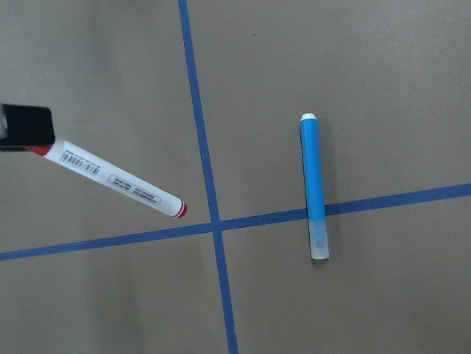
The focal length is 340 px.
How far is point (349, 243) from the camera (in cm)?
30.8
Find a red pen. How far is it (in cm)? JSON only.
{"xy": [118, 181], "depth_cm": 23.1}
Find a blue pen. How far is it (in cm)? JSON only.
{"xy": [313, 177], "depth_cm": 31.0}
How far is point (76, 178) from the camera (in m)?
0.42
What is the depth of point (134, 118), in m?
0.39
